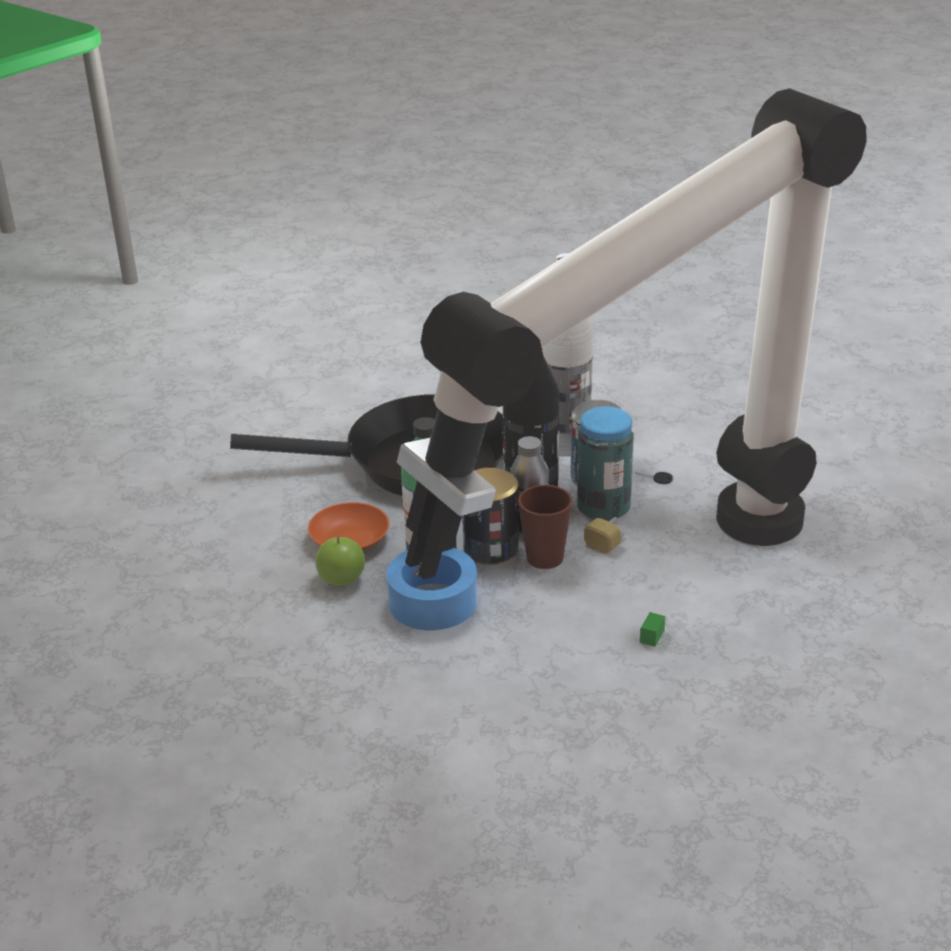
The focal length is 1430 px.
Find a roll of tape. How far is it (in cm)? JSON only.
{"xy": [433, 603], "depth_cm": 175.5}
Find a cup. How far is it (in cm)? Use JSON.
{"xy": [545, 524], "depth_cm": 182.7}
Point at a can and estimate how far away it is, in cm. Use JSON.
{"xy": [494, 523], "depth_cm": 184.7}
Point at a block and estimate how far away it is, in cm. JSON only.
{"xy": [652, 629], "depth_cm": 173.3}
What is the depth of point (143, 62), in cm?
372.1
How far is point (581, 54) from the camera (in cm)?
368.7
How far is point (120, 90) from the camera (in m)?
3.53
